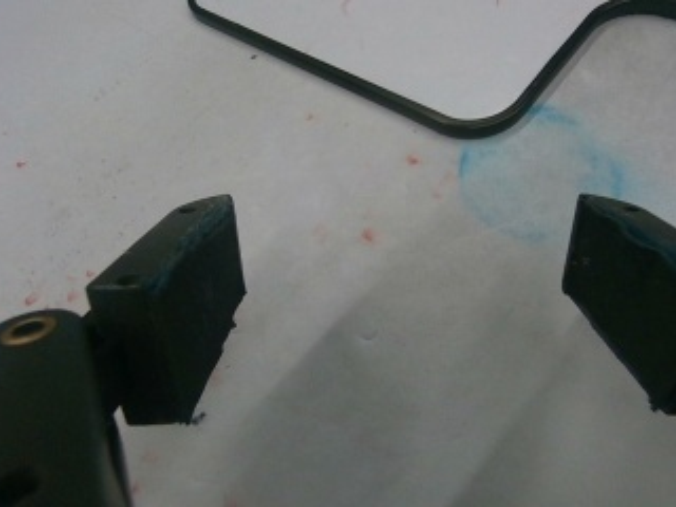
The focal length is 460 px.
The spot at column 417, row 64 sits 6 in from the camera.
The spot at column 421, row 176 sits 5 in from the camera.
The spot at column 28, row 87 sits 8 in from the camera.
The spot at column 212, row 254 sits 4 in from the camera.
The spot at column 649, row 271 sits 3 in from the camera.
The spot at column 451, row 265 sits 5 in from the camera.
